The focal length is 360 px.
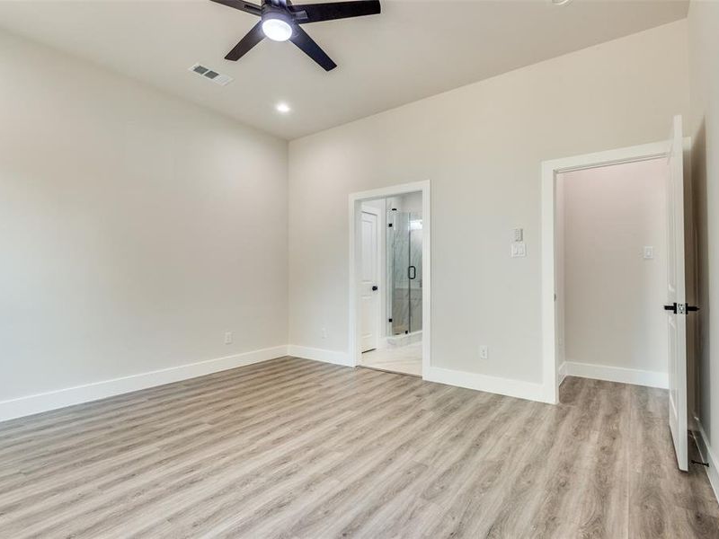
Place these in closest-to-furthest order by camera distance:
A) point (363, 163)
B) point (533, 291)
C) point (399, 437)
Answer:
point (399, 437) → point (533, 291) → point (363, 163)

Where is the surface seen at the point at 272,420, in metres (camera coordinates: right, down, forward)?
(-0.67, 1.18, 2.84)

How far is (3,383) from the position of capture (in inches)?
114

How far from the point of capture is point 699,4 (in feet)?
6.88

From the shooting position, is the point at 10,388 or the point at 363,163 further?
the point at 363,163

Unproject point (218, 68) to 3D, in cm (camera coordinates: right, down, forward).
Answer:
(-127, -183, 335)

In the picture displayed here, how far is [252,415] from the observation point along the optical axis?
2.96m

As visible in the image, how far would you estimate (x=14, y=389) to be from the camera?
9.71 ft

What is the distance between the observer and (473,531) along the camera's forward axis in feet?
5.17

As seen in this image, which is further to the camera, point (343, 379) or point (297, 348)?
point (297, 348)

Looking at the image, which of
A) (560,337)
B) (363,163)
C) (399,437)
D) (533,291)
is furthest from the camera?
(363,163)

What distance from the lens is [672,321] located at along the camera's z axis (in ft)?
7.46

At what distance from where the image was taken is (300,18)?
2.23 metres

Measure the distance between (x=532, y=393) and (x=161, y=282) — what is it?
376 cm

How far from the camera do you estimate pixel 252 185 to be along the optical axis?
4.71 metres

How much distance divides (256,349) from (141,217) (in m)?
2.04

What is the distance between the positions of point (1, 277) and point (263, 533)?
2884 millimetres

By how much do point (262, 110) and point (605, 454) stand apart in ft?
14.6

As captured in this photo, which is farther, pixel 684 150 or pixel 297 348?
pixel 297 348

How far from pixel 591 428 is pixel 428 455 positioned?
1.31 meters

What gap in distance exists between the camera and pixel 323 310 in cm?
478

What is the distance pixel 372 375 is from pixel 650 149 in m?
3.28

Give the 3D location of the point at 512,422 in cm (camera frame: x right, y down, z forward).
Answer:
(117, 116, 269)
